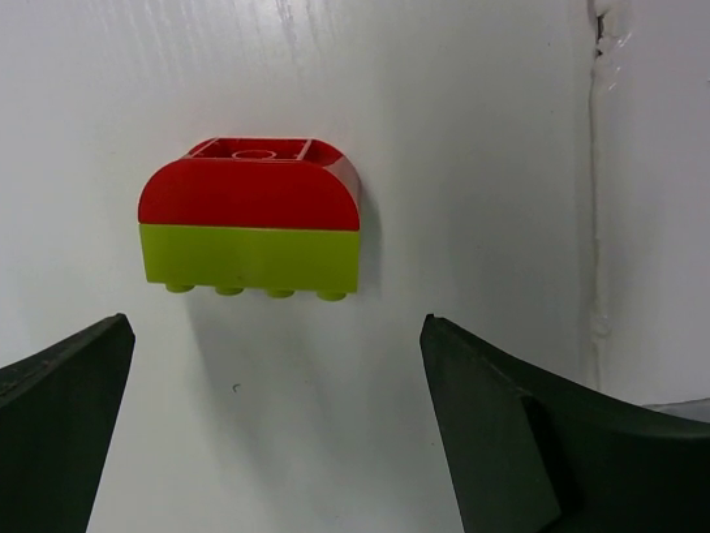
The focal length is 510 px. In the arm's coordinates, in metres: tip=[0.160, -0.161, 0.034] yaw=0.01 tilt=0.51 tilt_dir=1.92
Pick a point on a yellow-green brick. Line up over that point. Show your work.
Yellow-green brick: pixel (280, 262)
Where the gripper would land: (296, 282)
Offset right in the picture ~ 0.001 m
Offset up in the picture ~ 0.020 m
Picture right, in the arm's axes = (cos(yaw), sin(yaw)) = (cos(0.01), sin(0.01)) = (1.000, 0.010)
Picture up, in the arm's axes = (-sin(yaw), cos(yaw)) = (-0.010, 1.000)
Move = offset right * picture right + offset up * picture up = 0.001 * (1.000, 0.010) + 0.020 * (-0.010, 1.000) = (0.001, 0.020) m
Target = tip + move = (0.160, -0.161) + (0.001, 0.020) = (0.161, -0.141) m
Length of the move = sqrt(0.001**2 + 0.020**2) = 0.02002 m
Lined up before moving (within 0.02 m)? 0.02002 >= 0.02, so no
